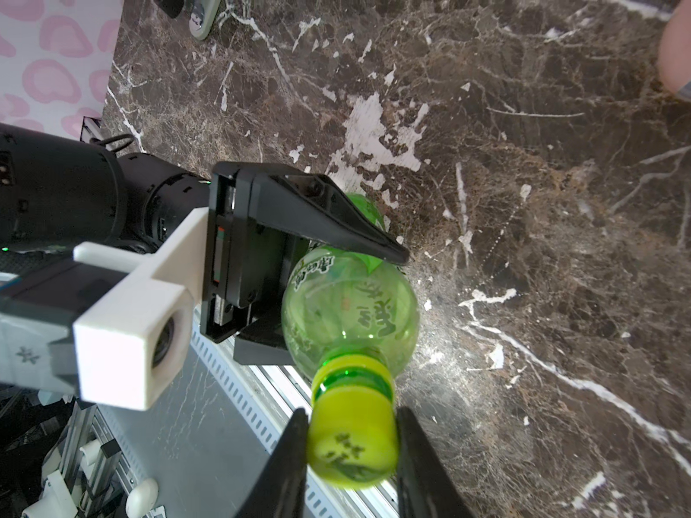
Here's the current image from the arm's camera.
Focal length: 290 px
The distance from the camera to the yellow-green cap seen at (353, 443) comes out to 3.2 inches.
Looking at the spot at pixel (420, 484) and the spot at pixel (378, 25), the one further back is the spot at pixel (378, 25).
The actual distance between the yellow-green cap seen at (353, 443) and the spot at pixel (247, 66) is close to 15.9 inches.
